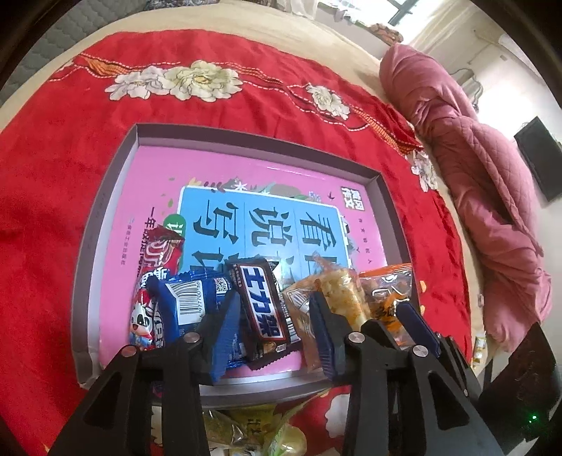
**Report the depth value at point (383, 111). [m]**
approx. 0.361 m

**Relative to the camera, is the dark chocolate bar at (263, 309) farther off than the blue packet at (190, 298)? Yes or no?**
yes

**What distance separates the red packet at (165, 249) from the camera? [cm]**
approx. 13.0 cm

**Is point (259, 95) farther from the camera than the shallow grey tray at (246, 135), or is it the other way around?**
point (259, 95)

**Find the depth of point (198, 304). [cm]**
approx. 11.7 cm

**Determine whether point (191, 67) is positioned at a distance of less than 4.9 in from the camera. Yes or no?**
no

